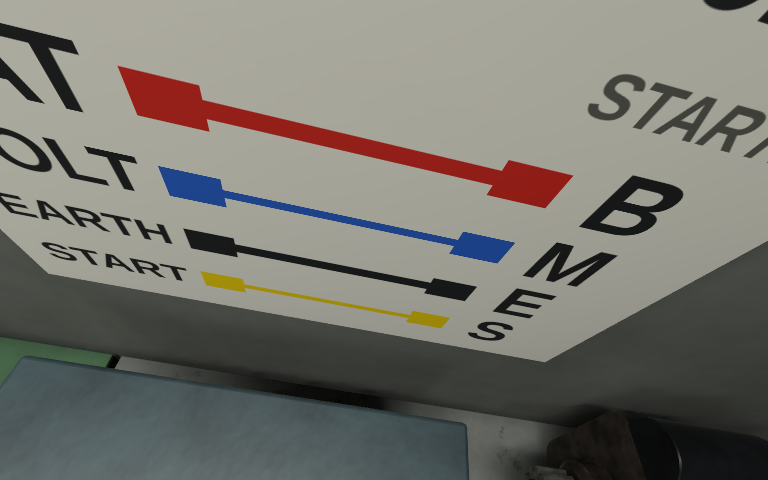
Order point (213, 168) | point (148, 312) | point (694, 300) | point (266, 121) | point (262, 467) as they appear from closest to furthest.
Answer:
point (266, 121), point (213, 168), point (694, 300), point (262, 467), point (148, 312)

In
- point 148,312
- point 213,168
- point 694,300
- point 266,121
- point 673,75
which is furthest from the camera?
point 148,312

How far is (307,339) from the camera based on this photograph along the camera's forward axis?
0.340m

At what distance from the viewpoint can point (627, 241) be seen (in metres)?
0.179

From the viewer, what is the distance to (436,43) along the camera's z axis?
4.45 inches

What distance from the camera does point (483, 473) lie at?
0.447m

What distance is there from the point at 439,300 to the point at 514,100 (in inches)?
6.01

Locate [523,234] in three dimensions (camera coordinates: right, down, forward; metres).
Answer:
(0.073, -0.003, 0.182)

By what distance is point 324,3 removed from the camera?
0.352 feet

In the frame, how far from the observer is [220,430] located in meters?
0.249

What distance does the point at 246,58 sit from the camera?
0.123 metres

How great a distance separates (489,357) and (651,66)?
0.905 ft

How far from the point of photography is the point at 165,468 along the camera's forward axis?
0.231 metres

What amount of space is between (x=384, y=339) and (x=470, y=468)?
0.858 ft

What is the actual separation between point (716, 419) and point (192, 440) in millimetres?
561

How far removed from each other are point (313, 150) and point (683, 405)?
48.5 centimetres

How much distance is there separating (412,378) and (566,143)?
0.336 m

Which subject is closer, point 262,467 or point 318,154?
point 318,154

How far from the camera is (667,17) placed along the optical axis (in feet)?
0.333

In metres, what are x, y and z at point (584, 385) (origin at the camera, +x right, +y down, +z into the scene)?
(0.210, 0.153, 0.367)

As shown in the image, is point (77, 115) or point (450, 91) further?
point (77, 115)

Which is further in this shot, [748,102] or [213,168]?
[213,168]

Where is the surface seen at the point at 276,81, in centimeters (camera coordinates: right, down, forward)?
(-4.0, -5.8, 12.9)
